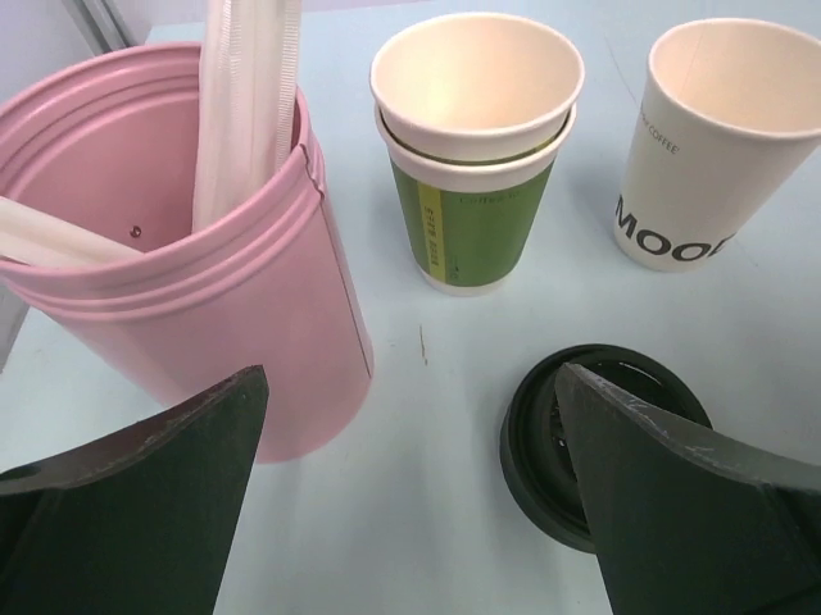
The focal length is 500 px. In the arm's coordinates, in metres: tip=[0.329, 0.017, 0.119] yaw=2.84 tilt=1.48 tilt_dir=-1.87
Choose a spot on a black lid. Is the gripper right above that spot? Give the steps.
Black lid: at (536, 467)
Where the gripper would land: (427, 478)
Gap right in the image ≈ 0.047 m
Gap up in the image ≈ -0.005 m (measured parallel to the ground, though from here the point appears above the landing spot)
Image right, in the arm's axes = (cos(yaw), sin(yaw)) = (cos(2.84), sin(2.84)) = (-0.955, 0.297)
Image up, in the arm's axes = (-sin(yaw), cos(yaw)) = (-0.297, -0.955)
Move = gap right × image right + gap up × image up = 0.047 × (-0.955, 0.297) + (-0.005) × (-0.297, -0.955) = (-0.043, 0.019) m
Target = tip + move = (0.329, 0.017) + (-0.043, 0.019) = (0.286, 0.036) m
Distance to move = √((-0.043)² + 0.019²) = 0.047 m
Lined up (within 0.02 m)? 0.047 ≥ 0.02, so no
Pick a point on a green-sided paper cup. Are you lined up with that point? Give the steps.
Green-sided paper cup: at (468, 212)
Where the gripper would land: (427, 478)
Gap right in the image ≈ 0.024 m
Gap up in the image ≈ 0.094 m
Image right, in the arm's axes = (cos(yaw), sin(yaw)) = (cos(2.84), sin(2.84)) = (-0.955, 0.297)
Image up, in the arm's axes = (-sin(yaw), cos(yaw)) = (-0.297, -0.955)
Move = gap right × image right + gap up × image up = 0.024 × (-0.955, 0.297) + 0.094 × (-0.297, -0.955) = (-0.051, -0.083) m
Target = tip + move = (0.329, 0.017) + (-0.051, -0.083) = (0.278, -0.066) m
Distance to move = √((-0.051)² + (-0.083)²) = 0.097 m
Lined up (within 0.02 m)? 0.097 ≥ 0.02, so no
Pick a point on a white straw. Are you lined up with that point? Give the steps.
White straw: at (35, 237)
Where the gripper would land: (427, 478)
Gap right in the image ≈ -0.093 m
Gap up in the image ≈ 0.018 m
Image right, in the arm's axes = (cos(yaw), sin(yaw)) = (cos(2.84), sin(2.84)) = (-0.955, 0.297)
Image up, in the arm's axes = (-sin(yaw), cos(yaw)) = (-0.297, -0.955)
Move = gap right × image right + gap up × image up = -0.093 × (-0.955, 0.297) + 0.018 × (-0.297, -0.955) = (0.083, -0.045) m
Target = tip + move = (0.329, 0.017) + (0.083, -0.045) = (0.412, -0.028) m
Distance to move = √(0.083² + (-0.045)²) = 0.094 m
Lined up (within 0.02 m)? 0.094 ≥ 0.02, so no
